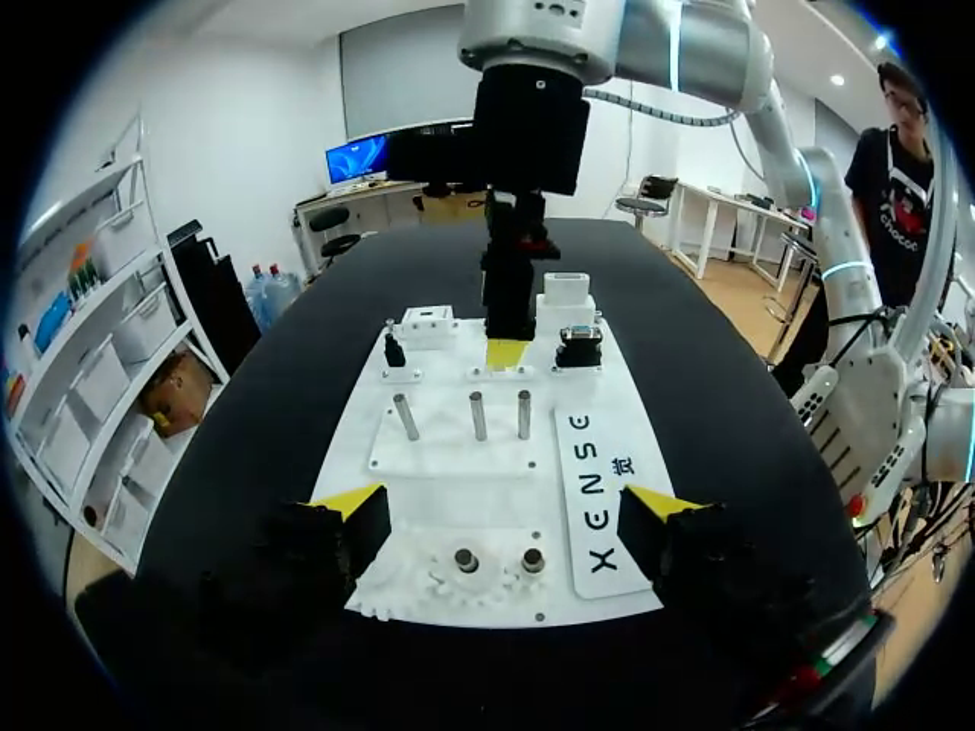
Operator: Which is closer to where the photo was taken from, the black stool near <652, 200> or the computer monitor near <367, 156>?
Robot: the black stool
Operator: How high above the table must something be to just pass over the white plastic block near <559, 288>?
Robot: 6 cm
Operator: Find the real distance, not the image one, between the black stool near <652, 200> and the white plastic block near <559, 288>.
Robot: 217 cm
